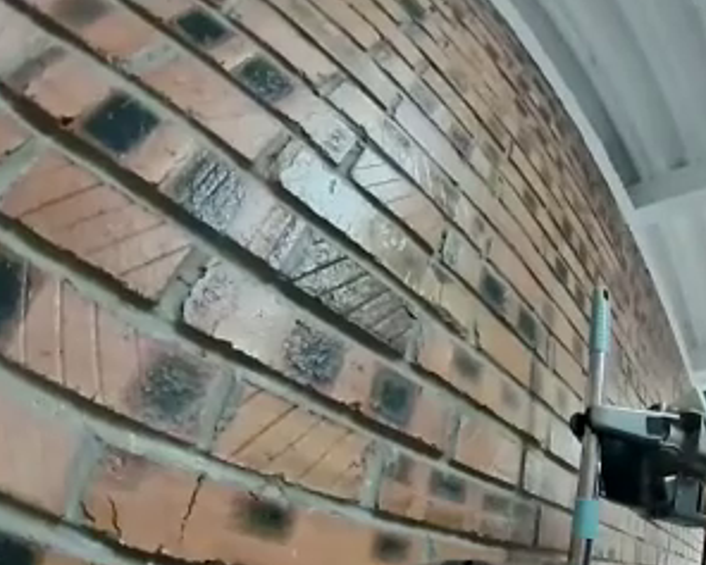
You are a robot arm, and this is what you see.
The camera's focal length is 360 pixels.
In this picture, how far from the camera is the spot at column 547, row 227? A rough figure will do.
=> ~23 in
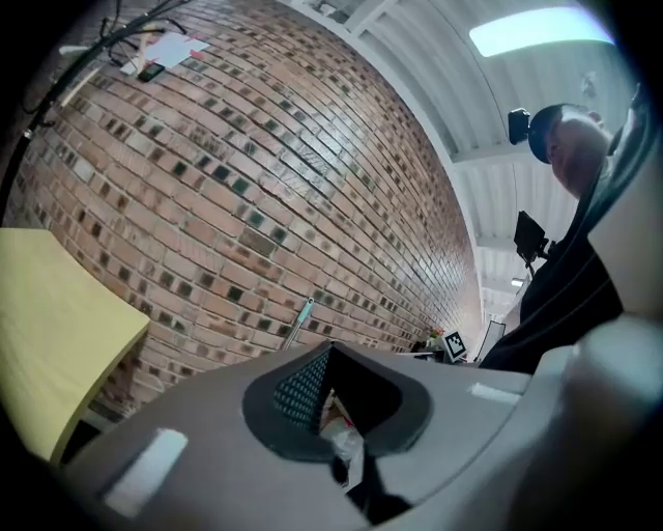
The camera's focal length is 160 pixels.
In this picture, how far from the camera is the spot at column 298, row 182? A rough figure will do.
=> ~20 in
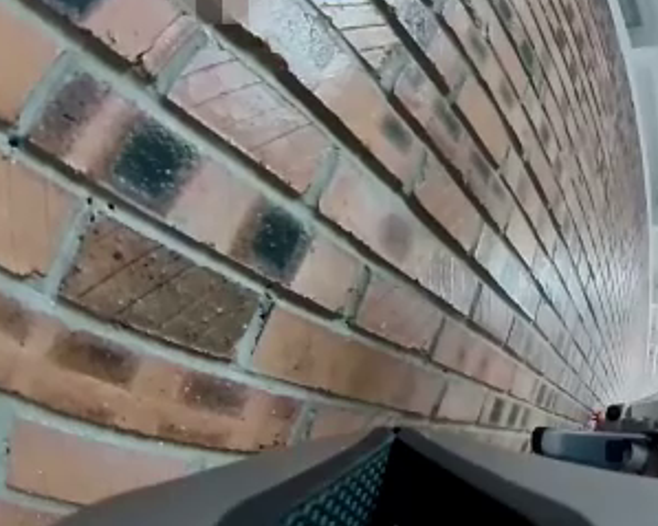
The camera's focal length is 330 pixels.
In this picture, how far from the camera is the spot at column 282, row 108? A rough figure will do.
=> ~9 in
